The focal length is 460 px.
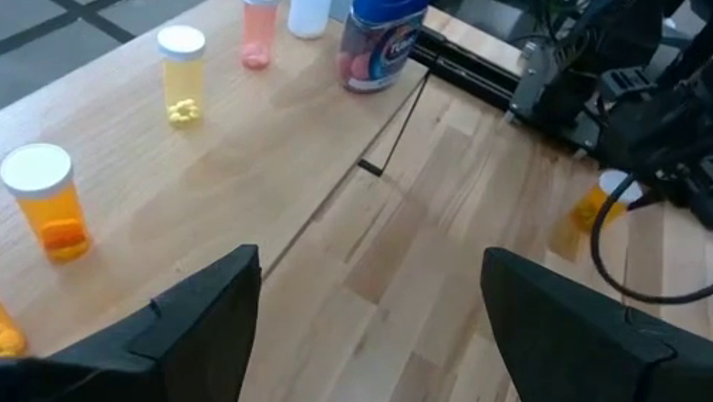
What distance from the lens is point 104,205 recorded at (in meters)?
0.255

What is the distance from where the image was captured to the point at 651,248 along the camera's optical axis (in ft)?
1.843

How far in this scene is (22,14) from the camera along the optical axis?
177.0 cm

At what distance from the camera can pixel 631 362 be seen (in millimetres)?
64

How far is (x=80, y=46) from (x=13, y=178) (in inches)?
75.16

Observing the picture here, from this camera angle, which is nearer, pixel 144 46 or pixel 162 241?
pixel 162 241

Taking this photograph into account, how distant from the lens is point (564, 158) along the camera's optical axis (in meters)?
0.629

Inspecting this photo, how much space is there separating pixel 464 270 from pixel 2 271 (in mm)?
385

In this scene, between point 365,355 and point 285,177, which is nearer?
point 285,177

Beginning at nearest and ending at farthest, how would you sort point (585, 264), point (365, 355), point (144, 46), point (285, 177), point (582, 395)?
point (582, 395), point (285, 177), point (144, 46), point (365, 355), point (585, 264)

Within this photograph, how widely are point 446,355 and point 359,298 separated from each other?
0.299ft

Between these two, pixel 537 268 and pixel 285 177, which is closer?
pixel 537 268

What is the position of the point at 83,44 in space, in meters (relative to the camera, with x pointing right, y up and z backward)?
(-1.079, 0.615, -1.748)

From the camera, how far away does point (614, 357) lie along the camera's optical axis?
0.066m

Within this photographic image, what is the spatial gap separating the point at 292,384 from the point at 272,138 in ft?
0.637

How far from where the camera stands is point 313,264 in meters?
0.436

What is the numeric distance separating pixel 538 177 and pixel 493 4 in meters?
2.243

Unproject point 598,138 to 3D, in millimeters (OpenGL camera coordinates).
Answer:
(327, 84, -633)

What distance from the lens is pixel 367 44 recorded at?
0.331m

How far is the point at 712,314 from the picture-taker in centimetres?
52.1

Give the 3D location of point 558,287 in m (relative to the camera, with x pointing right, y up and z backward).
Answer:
(0.036, -0.016, -0.085)

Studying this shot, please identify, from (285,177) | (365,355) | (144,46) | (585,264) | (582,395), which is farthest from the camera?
(585,264)

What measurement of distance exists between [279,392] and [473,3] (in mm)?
2533
